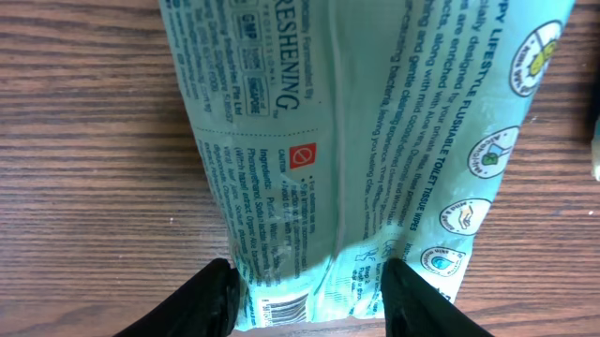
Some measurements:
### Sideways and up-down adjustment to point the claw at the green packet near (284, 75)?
left: 0.002 m and up: 0.063 m

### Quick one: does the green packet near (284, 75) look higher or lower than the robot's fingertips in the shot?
higher

